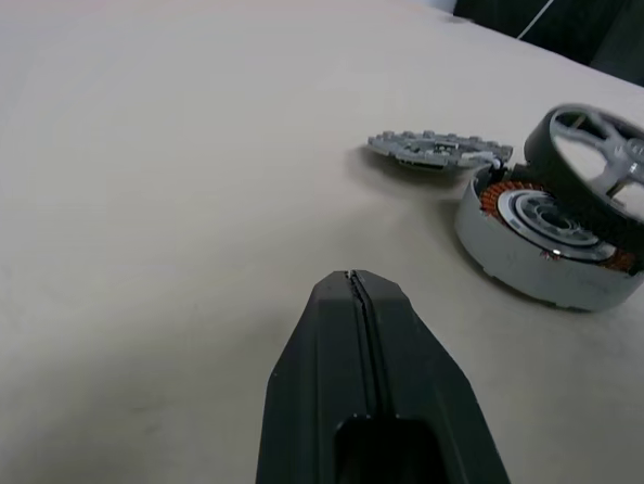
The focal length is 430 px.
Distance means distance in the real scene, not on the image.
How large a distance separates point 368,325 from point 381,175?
0.574 ft

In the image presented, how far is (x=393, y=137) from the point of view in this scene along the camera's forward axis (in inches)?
9.88

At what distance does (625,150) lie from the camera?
189mm

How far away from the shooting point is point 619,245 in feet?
0.549

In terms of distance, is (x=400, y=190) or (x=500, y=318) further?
(x=400, y=190)

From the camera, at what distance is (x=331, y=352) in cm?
6.5

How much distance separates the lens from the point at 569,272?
17.6cm

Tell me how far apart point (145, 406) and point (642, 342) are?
194 millimetres

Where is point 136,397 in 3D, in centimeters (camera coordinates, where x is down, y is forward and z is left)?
(4.2, 11.3, 5.0)

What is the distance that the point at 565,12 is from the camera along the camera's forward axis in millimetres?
891

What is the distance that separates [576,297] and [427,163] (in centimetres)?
9.8

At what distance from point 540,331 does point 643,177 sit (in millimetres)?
78

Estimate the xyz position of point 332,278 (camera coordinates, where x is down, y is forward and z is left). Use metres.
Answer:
(0.008, 0.088, -0.002)

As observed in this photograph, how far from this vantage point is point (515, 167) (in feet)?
0.731

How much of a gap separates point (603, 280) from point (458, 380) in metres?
0.147

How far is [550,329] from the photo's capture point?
175 millimetres

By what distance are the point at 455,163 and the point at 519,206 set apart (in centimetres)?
4.5

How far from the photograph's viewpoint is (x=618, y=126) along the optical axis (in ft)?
0.650

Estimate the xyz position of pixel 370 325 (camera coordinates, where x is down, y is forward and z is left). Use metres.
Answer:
(0.014, 0.070, -0.008)
